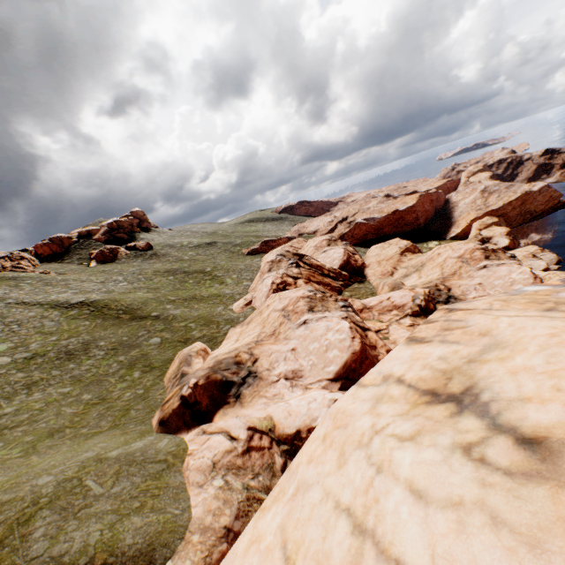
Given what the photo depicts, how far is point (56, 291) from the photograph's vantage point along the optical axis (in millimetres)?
42594

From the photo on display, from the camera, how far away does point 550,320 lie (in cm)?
358

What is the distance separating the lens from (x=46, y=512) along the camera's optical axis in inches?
464

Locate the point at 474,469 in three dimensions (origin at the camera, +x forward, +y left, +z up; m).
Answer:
(2.07, -1.41, -1.37)

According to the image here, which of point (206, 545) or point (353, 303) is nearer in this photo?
point (206, 545)

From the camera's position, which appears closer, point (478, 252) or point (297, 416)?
point (297, 416)

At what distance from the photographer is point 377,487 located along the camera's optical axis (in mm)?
2443

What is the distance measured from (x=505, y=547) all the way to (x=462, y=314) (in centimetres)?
389

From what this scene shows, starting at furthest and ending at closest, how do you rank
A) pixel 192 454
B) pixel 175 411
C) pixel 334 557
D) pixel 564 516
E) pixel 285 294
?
1. pixel 285 294
2. pixel 175 411
3. pixel 192 454
4. pixel 334 557
5. pixel 564 516

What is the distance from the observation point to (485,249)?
3878 centimetres

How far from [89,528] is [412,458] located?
49.8ft

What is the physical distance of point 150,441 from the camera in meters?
17.4

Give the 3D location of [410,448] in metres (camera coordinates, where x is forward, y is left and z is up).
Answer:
(2.55, -1.15, -1.50)

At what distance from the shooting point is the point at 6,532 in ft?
35.7

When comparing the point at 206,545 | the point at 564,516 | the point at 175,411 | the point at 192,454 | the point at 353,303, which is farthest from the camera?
the point at 353,303

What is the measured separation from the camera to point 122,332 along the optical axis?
107 ft

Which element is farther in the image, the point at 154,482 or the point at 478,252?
the point at 478,252

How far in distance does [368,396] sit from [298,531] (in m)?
1.69

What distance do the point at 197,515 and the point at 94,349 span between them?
23.3m

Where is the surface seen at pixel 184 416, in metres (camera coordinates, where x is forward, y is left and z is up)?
(19.23, 6.64, -9.11)

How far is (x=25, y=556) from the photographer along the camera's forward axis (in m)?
10.3

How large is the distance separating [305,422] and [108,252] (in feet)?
212

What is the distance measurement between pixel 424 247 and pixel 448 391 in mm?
67228
